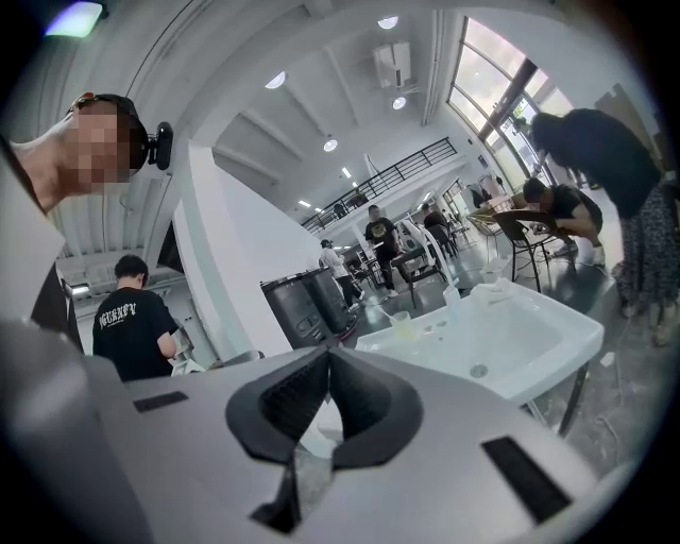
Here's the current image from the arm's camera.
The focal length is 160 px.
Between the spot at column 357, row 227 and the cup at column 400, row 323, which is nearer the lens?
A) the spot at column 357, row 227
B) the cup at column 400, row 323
B
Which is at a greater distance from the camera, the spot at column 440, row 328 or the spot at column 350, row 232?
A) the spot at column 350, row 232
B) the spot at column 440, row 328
A
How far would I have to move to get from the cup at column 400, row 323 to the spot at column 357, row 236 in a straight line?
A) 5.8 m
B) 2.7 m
A
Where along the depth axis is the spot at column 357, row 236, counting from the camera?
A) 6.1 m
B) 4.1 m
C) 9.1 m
A
